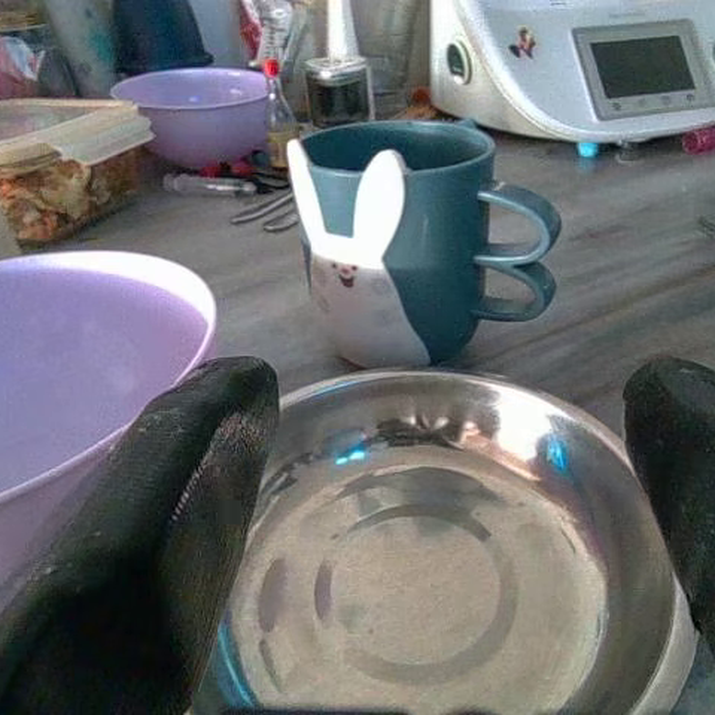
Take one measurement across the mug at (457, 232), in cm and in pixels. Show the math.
Real size ≈ 9.7 cm
Endpoints: (306, 258), (557, 215)
Apparent size = √((557 - 306)² + (258 - 215)²) = 255 px
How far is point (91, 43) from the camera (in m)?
0.56
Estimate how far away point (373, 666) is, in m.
0.16
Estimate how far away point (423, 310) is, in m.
0.23
